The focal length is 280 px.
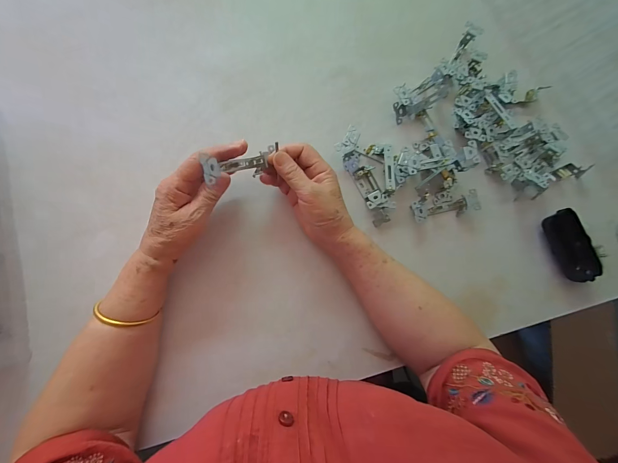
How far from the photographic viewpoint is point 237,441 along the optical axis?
213 mm

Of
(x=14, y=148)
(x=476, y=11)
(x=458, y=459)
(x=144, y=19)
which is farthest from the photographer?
(x=476, y=11)

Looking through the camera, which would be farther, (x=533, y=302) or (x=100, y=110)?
(x=533, y=302)

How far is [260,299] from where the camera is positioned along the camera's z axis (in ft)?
1.261

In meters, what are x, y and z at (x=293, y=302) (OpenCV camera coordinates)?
(-0.021, 0.097, 0.382)

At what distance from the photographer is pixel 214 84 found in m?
0.418

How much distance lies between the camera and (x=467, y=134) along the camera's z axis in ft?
1.405

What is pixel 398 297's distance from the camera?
34.5 centimetres

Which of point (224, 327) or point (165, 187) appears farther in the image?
point (224, 327)

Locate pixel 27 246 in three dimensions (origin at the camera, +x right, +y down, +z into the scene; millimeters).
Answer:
(-361, 20, 359)

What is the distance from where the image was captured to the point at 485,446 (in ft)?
0.672

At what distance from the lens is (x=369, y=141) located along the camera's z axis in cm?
44.0

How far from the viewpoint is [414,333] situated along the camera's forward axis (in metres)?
0.348

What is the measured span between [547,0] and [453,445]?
0.714 metres

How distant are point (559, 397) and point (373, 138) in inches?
51.43

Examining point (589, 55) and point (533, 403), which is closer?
point (533, 403)

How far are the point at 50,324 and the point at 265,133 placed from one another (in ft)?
1.234

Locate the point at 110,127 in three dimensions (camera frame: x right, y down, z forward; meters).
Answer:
(-0.280, -0.147, 0.397)

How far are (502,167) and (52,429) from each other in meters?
0.644

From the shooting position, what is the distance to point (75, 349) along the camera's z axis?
0.288 meters

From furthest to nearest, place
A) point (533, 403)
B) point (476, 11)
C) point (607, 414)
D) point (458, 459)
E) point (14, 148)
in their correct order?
point (607, 414)
point (476, 11)
point (14, 148)
point (533, 403)
point (458, 459)

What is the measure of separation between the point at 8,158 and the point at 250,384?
1.433 ft

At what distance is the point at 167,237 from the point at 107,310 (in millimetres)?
101
